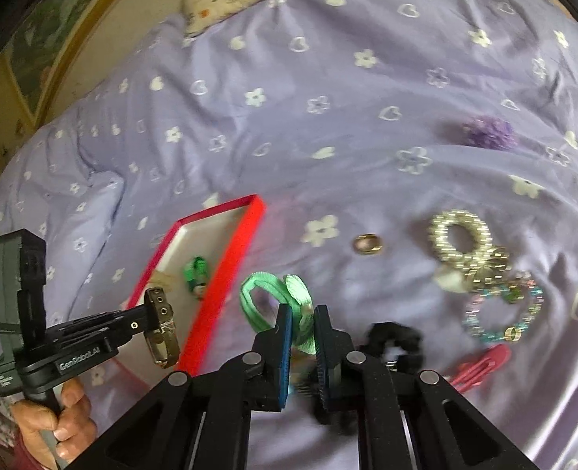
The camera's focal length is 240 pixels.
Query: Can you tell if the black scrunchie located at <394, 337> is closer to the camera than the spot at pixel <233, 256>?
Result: Yes
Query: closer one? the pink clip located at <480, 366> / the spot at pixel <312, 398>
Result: The pink clip located at <480, 366>
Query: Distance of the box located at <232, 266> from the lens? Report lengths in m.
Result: Approx. 0.276 meters
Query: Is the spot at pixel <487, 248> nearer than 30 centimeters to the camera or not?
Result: Yes
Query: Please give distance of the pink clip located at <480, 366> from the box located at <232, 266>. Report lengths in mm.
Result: Approx. 262 millimeters
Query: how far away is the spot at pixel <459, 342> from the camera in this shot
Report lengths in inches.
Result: Approx. 5.0 inches
